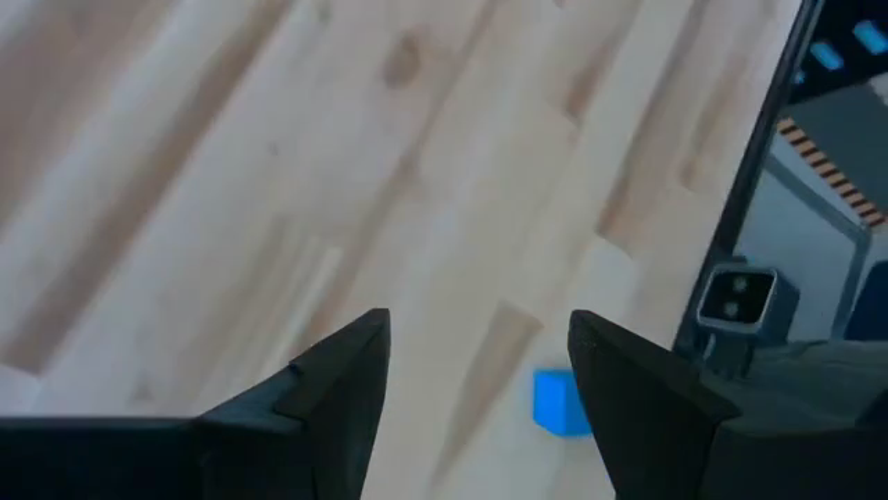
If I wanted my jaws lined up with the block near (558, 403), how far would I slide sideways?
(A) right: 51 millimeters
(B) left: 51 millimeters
A
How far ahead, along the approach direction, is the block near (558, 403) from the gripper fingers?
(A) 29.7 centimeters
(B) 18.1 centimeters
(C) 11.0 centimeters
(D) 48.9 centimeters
C
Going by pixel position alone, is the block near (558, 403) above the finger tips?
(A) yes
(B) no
B
